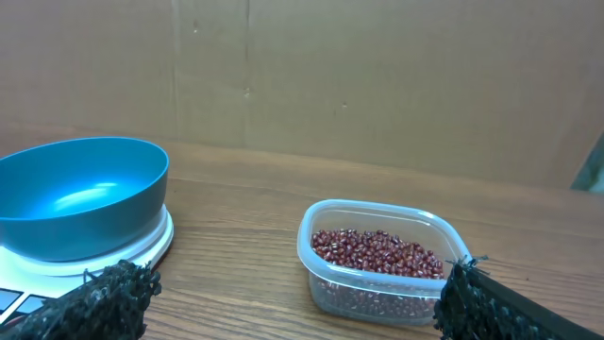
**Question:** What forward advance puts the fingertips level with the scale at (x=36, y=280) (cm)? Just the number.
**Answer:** 13.2

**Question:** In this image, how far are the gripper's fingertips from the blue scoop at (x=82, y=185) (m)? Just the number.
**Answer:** 0.374

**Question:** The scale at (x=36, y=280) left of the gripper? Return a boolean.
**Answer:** true

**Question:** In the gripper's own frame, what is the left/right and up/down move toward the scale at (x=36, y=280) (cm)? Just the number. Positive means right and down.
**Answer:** -23.6, 13.2

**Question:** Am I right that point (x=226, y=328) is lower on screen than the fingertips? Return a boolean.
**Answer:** true

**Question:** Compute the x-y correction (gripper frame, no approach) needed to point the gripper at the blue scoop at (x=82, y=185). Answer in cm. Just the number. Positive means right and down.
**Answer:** -26.1, 9.8

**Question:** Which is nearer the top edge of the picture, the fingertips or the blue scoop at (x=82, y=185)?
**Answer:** the blue scoop at (x=82, y=185)

